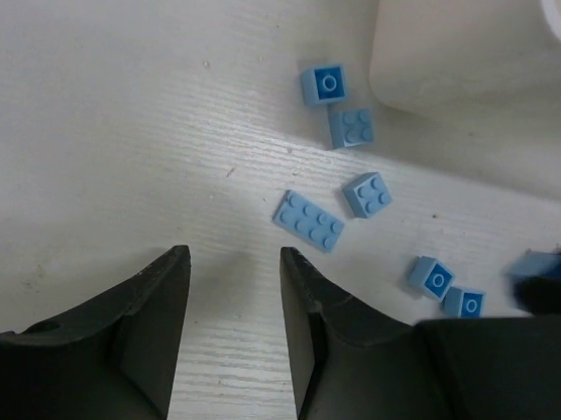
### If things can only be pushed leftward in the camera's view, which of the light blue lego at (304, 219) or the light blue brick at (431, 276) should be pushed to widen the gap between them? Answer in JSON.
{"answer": "the light blue lego"}

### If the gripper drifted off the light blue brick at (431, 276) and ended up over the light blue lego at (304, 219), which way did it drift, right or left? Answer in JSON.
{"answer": "left"}

